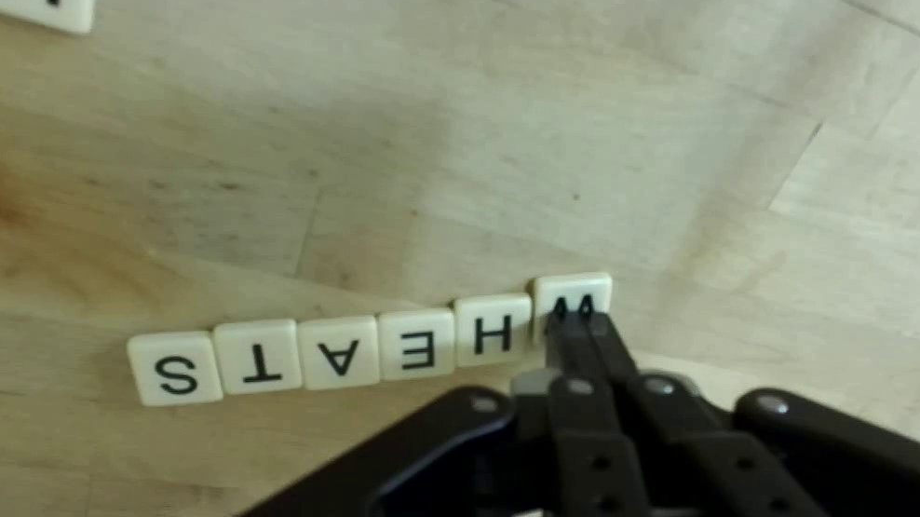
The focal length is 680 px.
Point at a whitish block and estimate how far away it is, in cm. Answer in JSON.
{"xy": [175, 373], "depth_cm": 15.9}
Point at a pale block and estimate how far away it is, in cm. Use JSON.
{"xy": [337, 340], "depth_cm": 16.2}
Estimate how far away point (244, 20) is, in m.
0.12
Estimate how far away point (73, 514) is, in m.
0.18
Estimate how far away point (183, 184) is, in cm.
13.9
